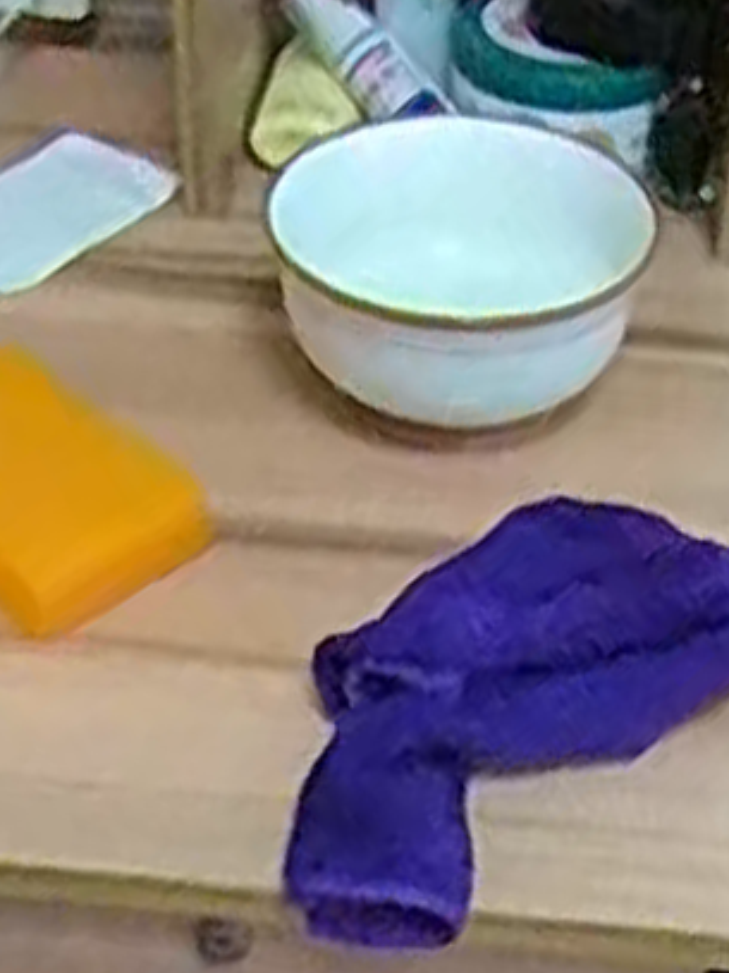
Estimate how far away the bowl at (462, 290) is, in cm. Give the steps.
Endpoints: (267, 236), (658, 236)
True size: about 13.5 cm
Apparent size = 658 - 267 = 391 px
Focal length: about 1840 px
Depth = focal length * true size / apparent size = 1840 * 13.5 / 391 = 63.5 cm
